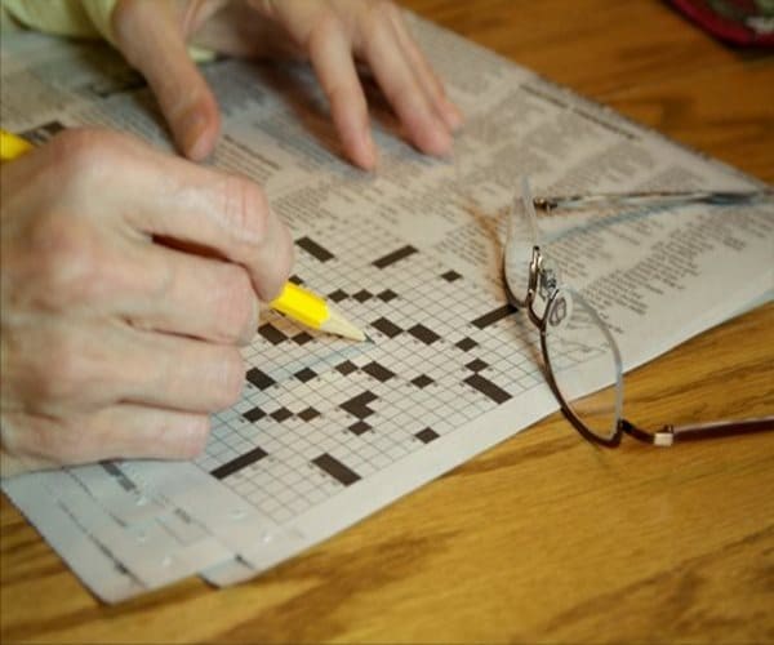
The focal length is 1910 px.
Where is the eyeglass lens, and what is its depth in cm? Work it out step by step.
Pixel: (583, 363)
Edge pixels: (560, 288), (608, 439)
Size in the image = √((608 − 560)² + (439 − 288)²) = 158 px
Actual size ≈ 4.6 cm
Distance = focal length × actual size ÷ size in the image = 1910 × 4.6 ÷ 158 = 55.6 cm
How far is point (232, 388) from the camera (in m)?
0.525
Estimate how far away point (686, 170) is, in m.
0.662
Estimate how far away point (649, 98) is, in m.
0.712
